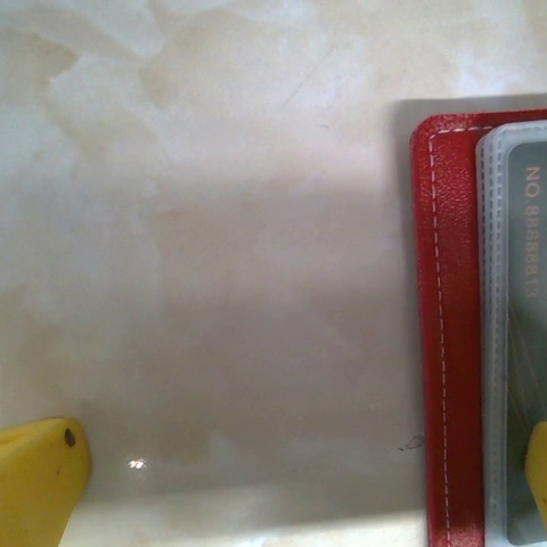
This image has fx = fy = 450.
gripper approach offset of the red card holder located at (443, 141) = 20 mm
the red card holder height off gripper centerline, wrist view = 58 mm up
lateral correction for the red card holder = 27 mm right
